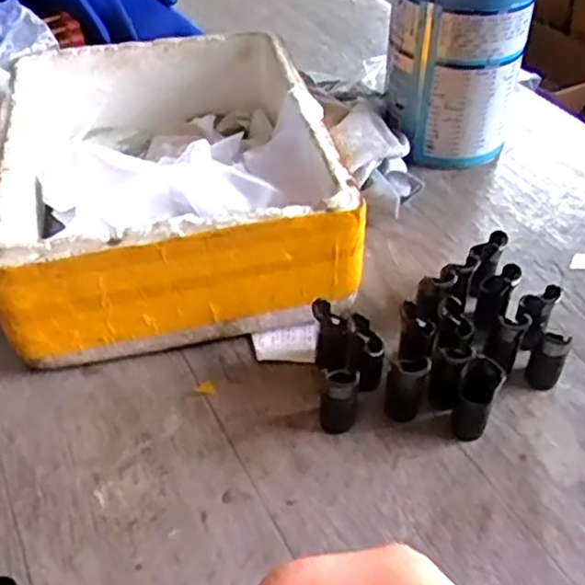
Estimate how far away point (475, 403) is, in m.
0.413
